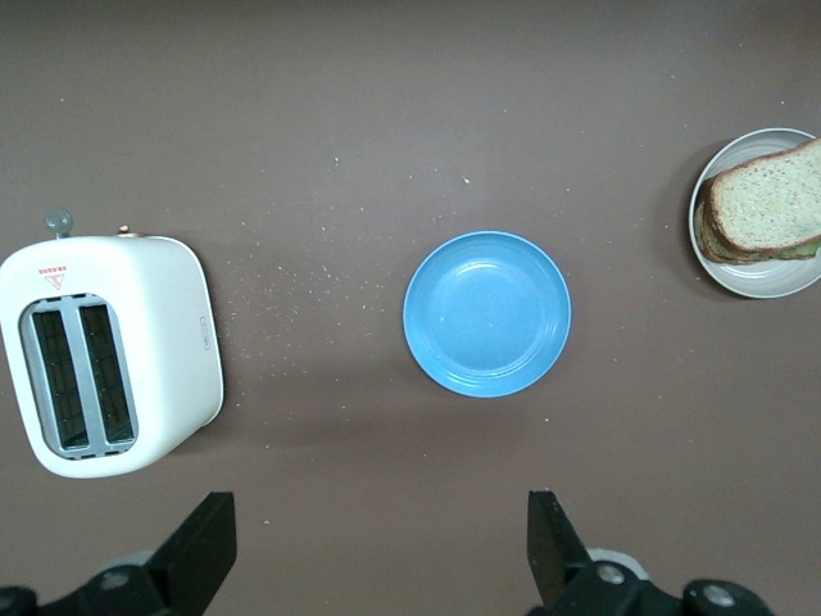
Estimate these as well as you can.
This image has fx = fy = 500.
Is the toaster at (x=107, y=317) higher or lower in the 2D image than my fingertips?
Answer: Higher
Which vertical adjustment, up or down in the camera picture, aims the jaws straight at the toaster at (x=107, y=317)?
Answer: up
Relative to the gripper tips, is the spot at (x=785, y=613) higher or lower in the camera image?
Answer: Lower
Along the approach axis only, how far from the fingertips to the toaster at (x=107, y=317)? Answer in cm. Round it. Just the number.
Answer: 29
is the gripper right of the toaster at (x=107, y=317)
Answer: Yes
